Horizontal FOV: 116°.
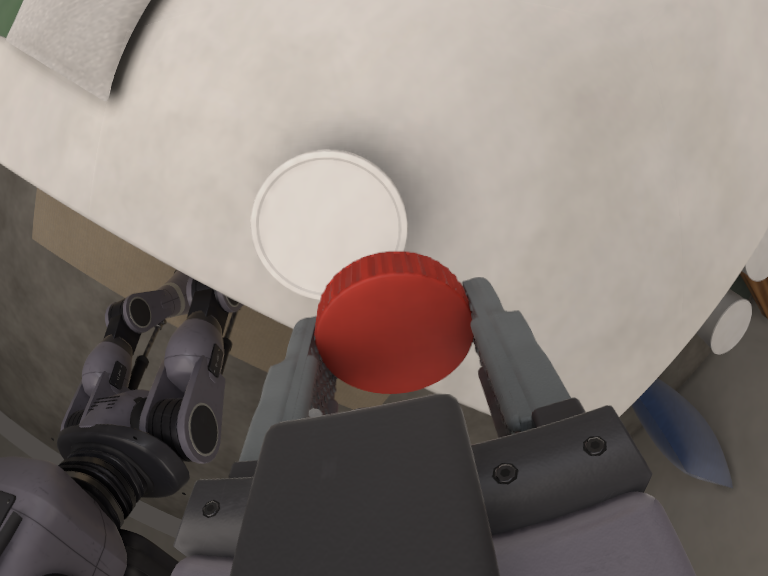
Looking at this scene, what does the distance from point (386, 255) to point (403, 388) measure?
0.06 meters

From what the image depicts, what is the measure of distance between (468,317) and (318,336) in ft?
0.18

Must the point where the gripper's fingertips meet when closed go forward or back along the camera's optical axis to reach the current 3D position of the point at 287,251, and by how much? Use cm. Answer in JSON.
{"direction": "forward", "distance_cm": 14.0}

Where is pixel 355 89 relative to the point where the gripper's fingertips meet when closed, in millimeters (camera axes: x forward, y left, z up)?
(152, 31, 194)

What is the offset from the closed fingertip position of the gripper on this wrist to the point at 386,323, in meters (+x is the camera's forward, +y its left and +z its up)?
(-0.022, 0.004, 0.003)

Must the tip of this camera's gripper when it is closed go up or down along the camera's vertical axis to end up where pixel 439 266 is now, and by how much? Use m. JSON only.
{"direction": "up", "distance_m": 0.024}

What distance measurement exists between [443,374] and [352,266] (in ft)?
0.19

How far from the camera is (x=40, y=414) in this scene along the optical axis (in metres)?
1.76

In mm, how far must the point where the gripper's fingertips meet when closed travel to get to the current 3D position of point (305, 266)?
165

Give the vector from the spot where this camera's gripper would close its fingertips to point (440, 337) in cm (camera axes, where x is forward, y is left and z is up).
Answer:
(-1.7, -1.6, -0.3)

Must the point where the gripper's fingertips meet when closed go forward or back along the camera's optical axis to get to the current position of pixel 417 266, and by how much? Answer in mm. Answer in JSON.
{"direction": "back", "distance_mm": 29}

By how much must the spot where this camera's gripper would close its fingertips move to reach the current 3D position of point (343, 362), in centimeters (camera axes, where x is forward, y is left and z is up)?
(-1.3, 2.1, -1.3)

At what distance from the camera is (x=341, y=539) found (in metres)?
0.04

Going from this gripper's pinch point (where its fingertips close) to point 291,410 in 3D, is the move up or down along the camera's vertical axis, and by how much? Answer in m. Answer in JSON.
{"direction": "down", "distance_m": 0.020}

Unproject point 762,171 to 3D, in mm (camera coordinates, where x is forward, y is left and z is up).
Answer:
(326, -533, 164)

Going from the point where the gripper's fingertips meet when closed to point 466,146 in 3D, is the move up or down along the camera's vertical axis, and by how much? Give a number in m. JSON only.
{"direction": "up", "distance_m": 0.149}

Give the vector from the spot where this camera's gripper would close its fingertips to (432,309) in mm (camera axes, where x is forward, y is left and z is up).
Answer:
(-25, -12, 8)

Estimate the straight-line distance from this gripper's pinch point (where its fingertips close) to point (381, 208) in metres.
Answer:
0.15

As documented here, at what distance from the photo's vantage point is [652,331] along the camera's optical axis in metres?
0.44

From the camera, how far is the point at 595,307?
41.9cm
